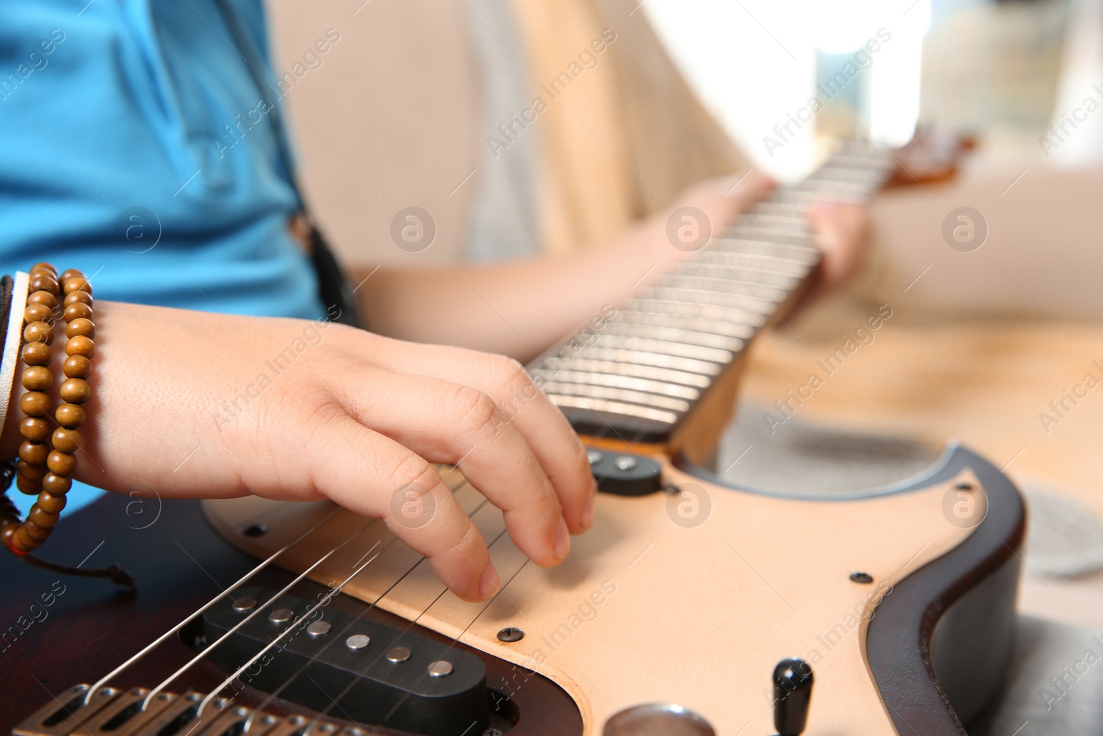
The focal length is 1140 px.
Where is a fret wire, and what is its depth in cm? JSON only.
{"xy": [623, 383], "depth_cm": 42.9}
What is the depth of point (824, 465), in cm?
55.4
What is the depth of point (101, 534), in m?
0.341
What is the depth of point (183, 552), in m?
0.337
